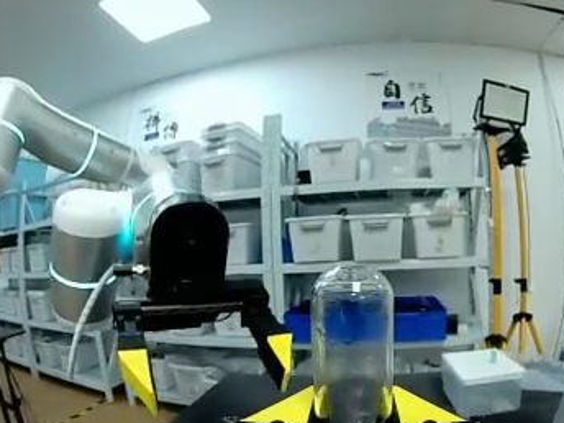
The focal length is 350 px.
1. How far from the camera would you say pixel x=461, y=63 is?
The camera is separated from pixel x=461, y=63 by 224.2 centimeters.
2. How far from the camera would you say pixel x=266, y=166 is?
The camera is separated from pixel x=266, y=166 by 193.8 centimeters.
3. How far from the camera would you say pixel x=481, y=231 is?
The camera is separated from pixel x=481, y=231 by 189.9 centimeters.
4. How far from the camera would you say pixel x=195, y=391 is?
The camera is separated from pixel x=195, y=391 by 190.1 centimeters.
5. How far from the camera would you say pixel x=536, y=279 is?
The camera is separated from pixel x=536, y=279 by 188.1 centimeters.
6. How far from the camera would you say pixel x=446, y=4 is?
The camera is separated from pixel x=446, y=4 by 185.5 centimeters.
